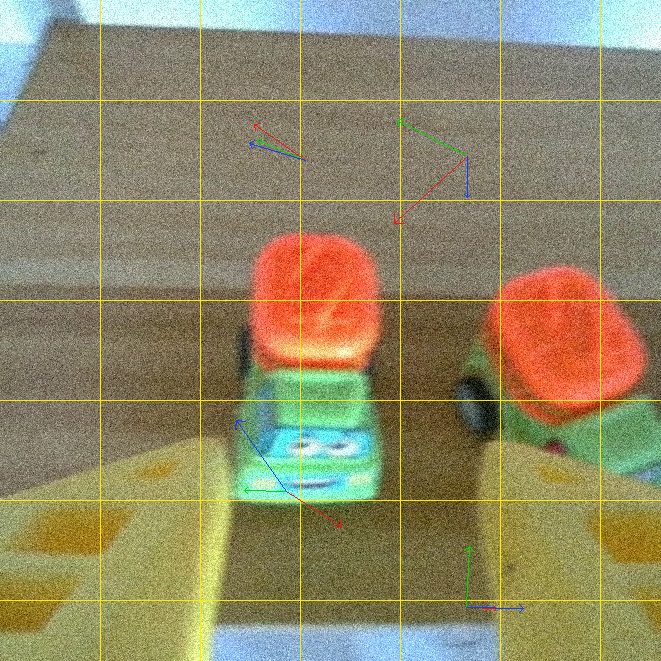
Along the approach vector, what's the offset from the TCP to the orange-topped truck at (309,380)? about 2.3 cm
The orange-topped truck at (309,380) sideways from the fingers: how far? left: 0.9 cm
